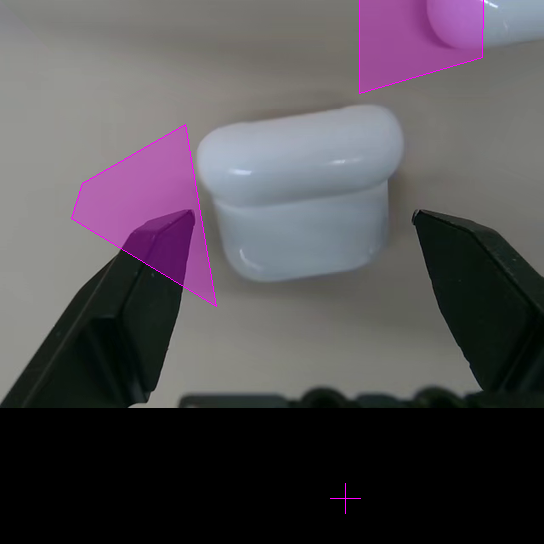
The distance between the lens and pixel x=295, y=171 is 80 millimeters.
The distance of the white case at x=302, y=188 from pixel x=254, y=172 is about 12 millimeters.
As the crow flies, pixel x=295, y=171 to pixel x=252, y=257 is 29 millimeters.
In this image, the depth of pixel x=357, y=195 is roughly 90 millimeters.
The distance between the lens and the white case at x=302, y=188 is 83 millimeters.
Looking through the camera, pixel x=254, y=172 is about 80 millimeters away.
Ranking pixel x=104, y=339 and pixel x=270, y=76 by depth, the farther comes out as pixel x=270, y=76.
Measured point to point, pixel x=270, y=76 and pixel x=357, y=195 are 39 millimeters apart.
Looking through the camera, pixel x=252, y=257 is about 94 millimeters away.
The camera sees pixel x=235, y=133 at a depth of 83 millimeters.
